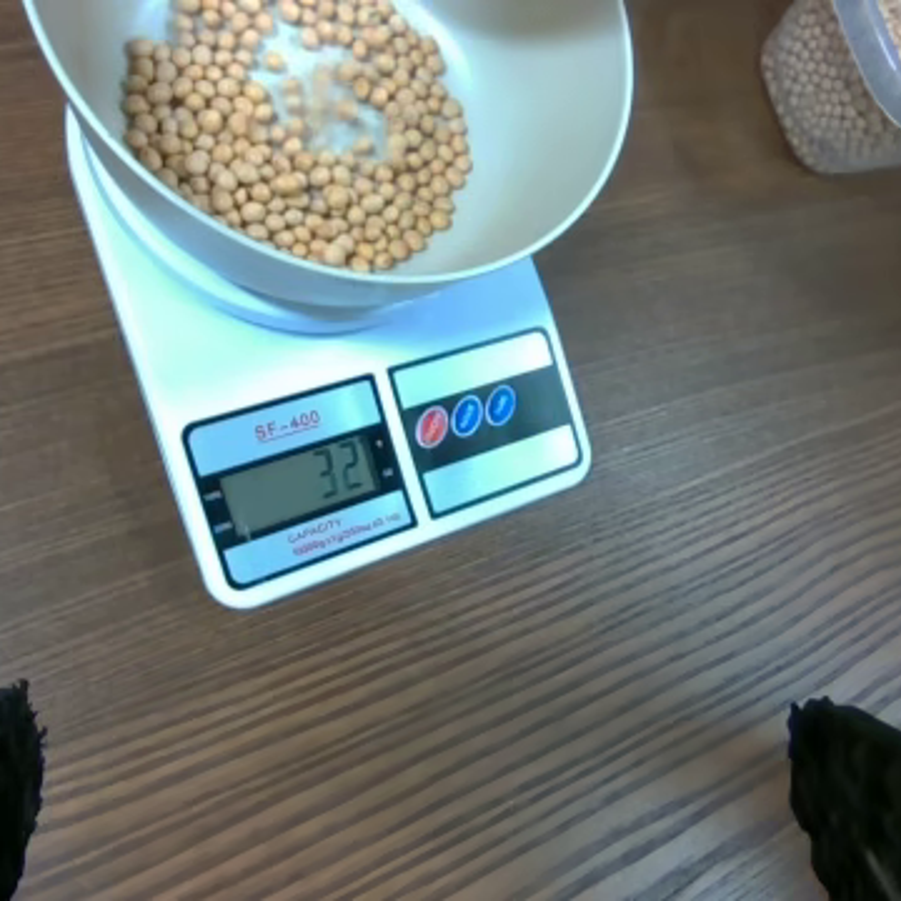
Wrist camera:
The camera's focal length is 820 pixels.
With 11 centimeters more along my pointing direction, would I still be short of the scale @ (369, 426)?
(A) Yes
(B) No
(A) Yes
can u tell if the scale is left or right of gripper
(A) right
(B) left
(B) left
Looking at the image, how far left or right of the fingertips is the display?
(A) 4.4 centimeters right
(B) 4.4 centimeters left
(B) 4.4 centimeters left
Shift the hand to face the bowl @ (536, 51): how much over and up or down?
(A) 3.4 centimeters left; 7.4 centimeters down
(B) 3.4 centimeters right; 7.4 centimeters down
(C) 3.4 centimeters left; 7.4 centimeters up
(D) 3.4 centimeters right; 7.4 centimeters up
(D) 3.4 centimeters right; 7.4 centimeters up
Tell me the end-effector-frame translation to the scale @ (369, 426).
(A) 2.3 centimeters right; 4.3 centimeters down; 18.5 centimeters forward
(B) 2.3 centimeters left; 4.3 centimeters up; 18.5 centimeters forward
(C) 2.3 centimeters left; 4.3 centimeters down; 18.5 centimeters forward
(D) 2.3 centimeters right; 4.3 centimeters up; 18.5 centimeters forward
(C) 2.3 centimeters left; 4.3 centimeters down; 18.5 centimeters forward
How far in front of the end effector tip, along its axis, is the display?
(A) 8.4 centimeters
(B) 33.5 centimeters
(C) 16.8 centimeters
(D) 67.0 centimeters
(C) 16.8 centimeters
